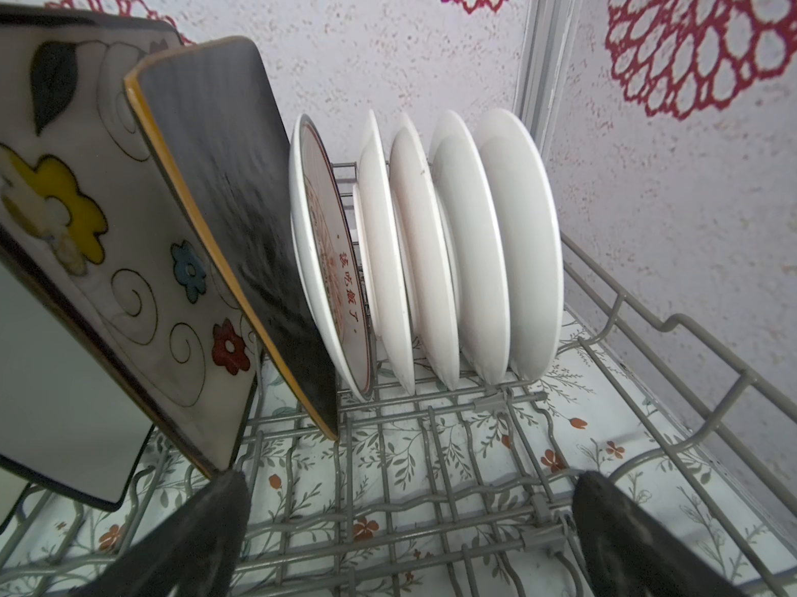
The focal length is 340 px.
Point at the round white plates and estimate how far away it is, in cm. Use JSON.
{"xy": [482, 237], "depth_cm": 16.5}
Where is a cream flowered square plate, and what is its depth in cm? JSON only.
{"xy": [86, 211], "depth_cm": 14.8}
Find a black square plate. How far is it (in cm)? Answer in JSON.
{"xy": [234, 184], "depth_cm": 16.2}
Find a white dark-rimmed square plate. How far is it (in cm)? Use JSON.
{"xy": [7, 369], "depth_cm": 15.8}
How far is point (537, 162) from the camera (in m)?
0.176
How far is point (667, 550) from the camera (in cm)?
6.6
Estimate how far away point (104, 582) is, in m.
0.059
